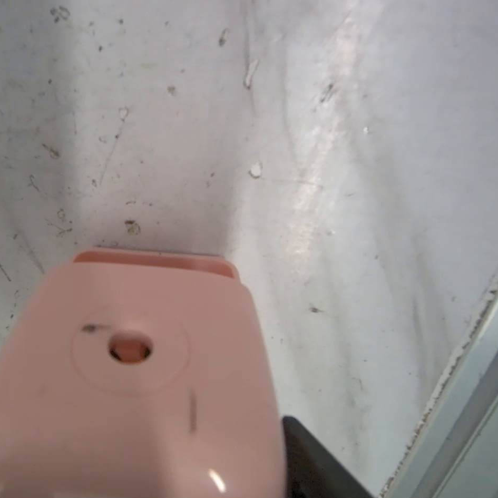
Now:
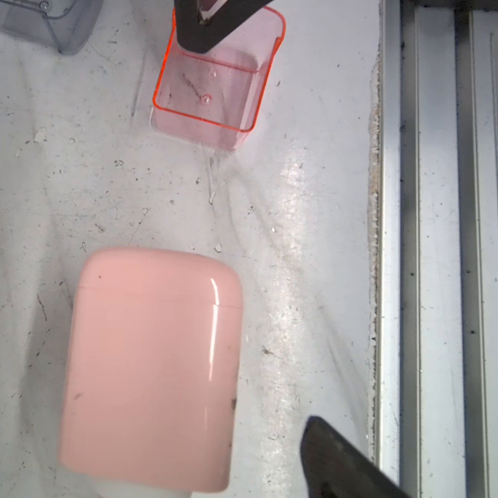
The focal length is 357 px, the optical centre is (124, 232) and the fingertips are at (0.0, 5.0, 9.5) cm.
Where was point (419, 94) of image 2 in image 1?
out of view
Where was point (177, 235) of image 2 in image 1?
[183, 154]
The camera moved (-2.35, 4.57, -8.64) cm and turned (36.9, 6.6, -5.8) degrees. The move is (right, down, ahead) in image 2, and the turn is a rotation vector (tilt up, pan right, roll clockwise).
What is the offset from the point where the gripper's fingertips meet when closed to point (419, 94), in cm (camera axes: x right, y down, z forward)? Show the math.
Match in image 1: out of view, so can't triangulate
Estimated depth: about 19.3 cm
Right of the camera: about 15.9 cm
Down from the camera: about -7.0 cm
Offset = (right, down, depth) - fingertips = (15.9, -7.0, 19.3) - (0.0, 5.0, 9.5) = (15.9, -12.0, 9.8) cm
Between the fingers? no
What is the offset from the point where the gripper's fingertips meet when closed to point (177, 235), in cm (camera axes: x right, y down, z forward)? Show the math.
Match in image 1: (183, 154)
Lens distortion: small
Without the rotation = (183, 154) rotated by (-36.9, -6.6, 5.8) degrees = (138, 399)
Disparity in y = 399 - 235 = 164 px
Pixels from centre = 399 - 232 = 167 px
Depth = (focal length * move down - pixels from centre * move ahead) / disparity = (357 * 4.57 - 167 * (-8.64)) / 164 = (1631.49 - (-1442.88)) / 164 = 3074.37 / 164 = 18.7 cm
Right of the camera = (x - centre x) * depth / focal length = (177 - 124) * 18.7 / 357 = 2.8 cm
Down from the camera = (y - centre y) * depth / focal length = (235 - 232) * 18.7 / 357 = 0.2 cm
Offset = (right, down, depth) - fingertips = (2.8, 0.2, 18.7) - (0.0, 5.0, 9.5) = (2.8, -4.8, 9.2) cm
Between the fingers? no
